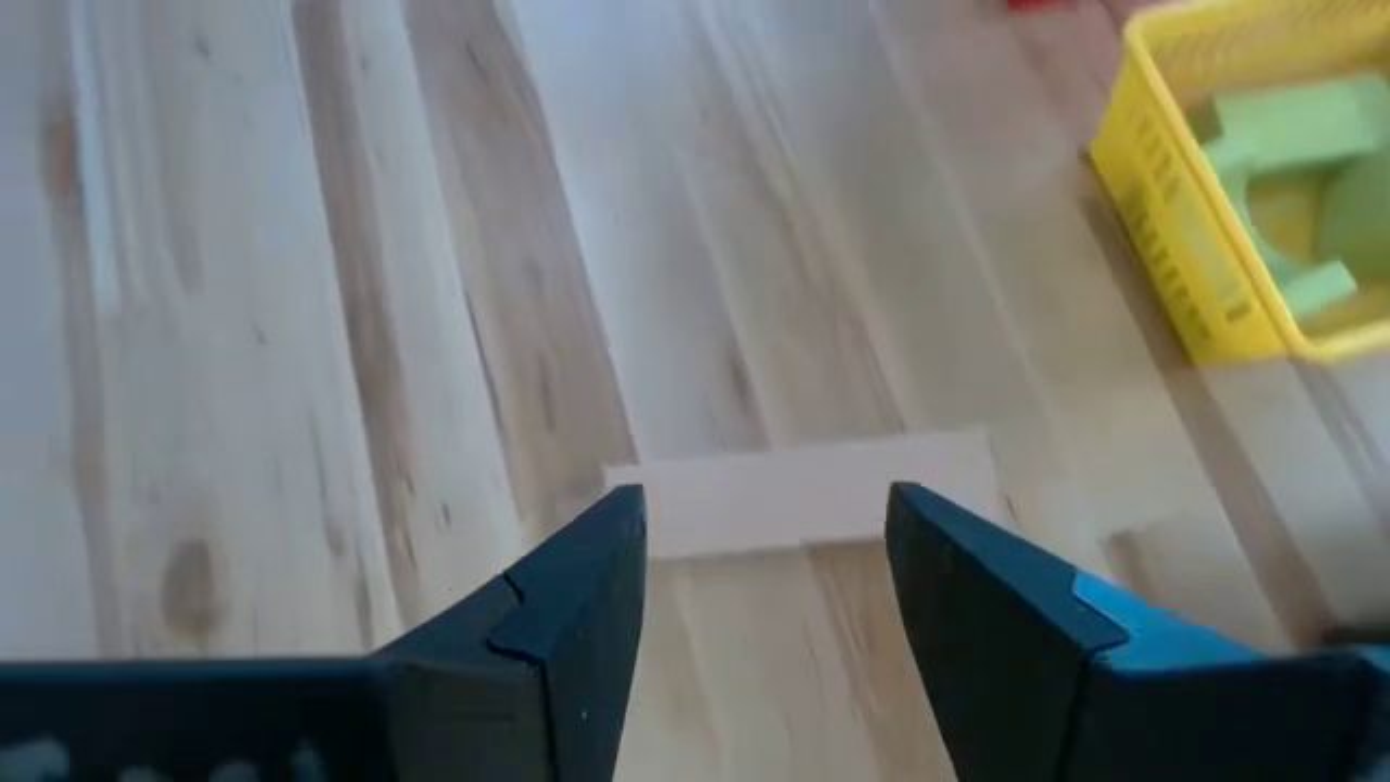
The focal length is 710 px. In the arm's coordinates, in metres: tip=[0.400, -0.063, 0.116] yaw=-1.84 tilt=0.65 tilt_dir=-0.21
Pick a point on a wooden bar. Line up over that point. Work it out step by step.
Wooden bar: at (800, 494)
Going straight down, the gripper lands at: (756, 561)
Offset right in the picture ≈ 0.015 m
Offset up in the picture ≈ 0.022 m
Picture right, in the arm's axes = (cos(yaw), sin(yaw)) = (cos(-1.84), sin(-1.84)) = (-0.266, -0.964)
Picture up, in the arm's axes = (-sin(yaw), cos(yaw)) = (0.964, -0.266)
Move = offset right · picture right + offset up · picture up = 0.015 · (-0.266, -0.964) + 0.022 · (0.964, -0.266) = (0.017, -0.020) m
Target = tip + move = (0.400, -0.063) + (0.017, -0.020) = (0.417, -0.083) m
Length of the move = √(0.017² + (-0.020)²) = 0.026 m
Lined up before the move (within 0.02 m)? 0.026 ≥ 0.02, so no
